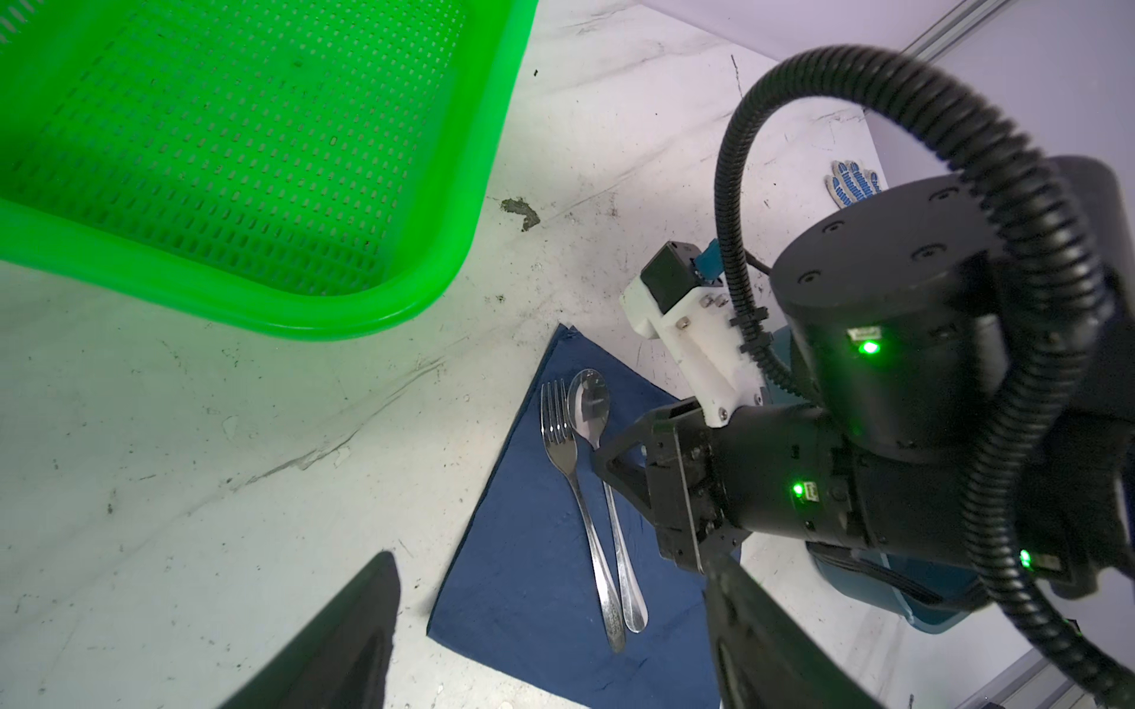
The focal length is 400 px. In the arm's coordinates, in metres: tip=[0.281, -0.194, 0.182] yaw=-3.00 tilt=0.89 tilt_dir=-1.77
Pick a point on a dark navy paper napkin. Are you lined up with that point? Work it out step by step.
Dark navy paper napkin: at (514, 616)
Where the gripper would land, going straight down: (445, 536)
Offset right in the image ≈ 0.043 m
Offset up in the image ≈ -0.043 m
Image right, in the arm's axes = (cos(yaw), sin(yaw)) = (cos(-3.00), sin(-3.00)) = (-0.990, -0.141)
Image up, in the arm's axes = (-sin(yaw), cos(yaw)) = (0.141, -0.990)
Move = offset right · image right + offset up · image up = 0.043 · (-0.990, -0.141) + (-0.043) · (0.141, -0.990) = (-0.049, 0.037) m
New position = tip + move = (0.281, -0.194) + (-0.049, 0.037) = (0.232, -0.157) m
Length of the move = √((-0.049)² + 0.037²) = 0.061 m
Lined up (within 0.02 m)? 0.061 ≥ 0.02, so no
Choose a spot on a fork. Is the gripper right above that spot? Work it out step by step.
Fork: at (553, 392)
Where the gripper would land, going straight down: (445, 536)
Offset right in the image ≈ 0.066 m
Offset up in the image ≈ 0.087 m
Image right, in the arm's axes = (cos(yaw), sin(yaw)) = (cos(-3.00), sin(-3.00)) = (-0.990, -0.141)
Image up, in the arm's axes = (-sin(yaw), cos(yaw)) = (0.141, -0.990)
Move = offset right · image right + offset up · image up = 0.066 · (-0.990, -0.141) + 0.087 · (0.141, -0.990) = (-0.053, -0.095) m
New position = tip + move = (0.281, -0.194) + (-0.053, -0.095) = (0.228, -0.289) m
Length of the move = √((-0.053)² + (-0.095)²) = 0.109 m
Lined up (within 0.02 m)? 0.109 ≥ 0.02, so no
